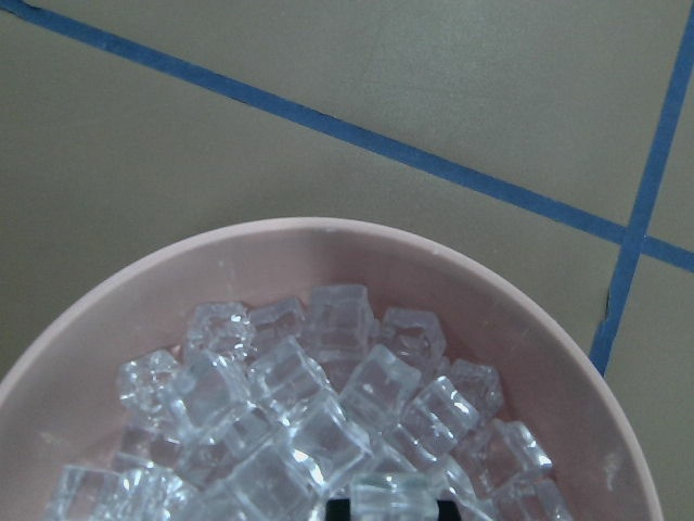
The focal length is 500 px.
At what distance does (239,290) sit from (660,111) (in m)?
0.240

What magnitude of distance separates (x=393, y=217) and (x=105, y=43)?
176 millimetres

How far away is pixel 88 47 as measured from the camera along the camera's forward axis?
0.261 metres

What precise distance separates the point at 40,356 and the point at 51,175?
141 mm

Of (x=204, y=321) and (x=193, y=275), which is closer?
(x=193, y=275)

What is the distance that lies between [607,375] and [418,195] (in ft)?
0.417

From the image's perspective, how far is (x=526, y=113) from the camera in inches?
10.37

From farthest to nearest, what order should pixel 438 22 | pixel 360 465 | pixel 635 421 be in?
pixel 438 22
pixel 635 421
pixel 360 465

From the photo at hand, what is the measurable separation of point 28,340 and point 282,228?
6.50 inches

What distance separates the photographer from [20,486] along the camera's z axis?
0.513 feet

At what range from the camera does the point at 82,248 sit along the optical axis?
0.245 meters

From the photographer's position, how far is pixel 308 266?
0.583ft

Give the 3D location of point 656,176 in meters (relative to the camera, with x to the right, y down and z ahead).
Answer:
(0.161, -0.043, 0.261)

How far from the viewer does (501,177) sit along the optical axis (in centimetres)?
25.7

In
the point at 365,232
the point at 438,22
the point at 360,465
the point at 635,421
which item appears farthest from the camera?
the point at 438,22

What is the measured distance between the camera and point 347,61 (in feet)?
0.869

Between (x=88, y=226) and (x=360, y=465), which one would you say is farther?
(x=88, y=226)

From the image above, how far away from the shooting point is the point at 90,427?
179mm

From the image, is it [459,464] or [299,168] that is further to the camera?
[299,168]

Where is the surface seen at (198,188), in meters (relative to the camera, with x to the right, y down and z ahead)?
(-0.075, -0.035, 0.251)

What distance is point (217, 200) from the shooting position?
251 millimetres

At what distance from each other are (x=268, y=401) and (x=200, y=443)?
0.028 meters

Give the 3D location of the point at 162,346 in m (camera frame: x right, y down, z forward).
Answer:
(-0.071, 0.034, 0.192)
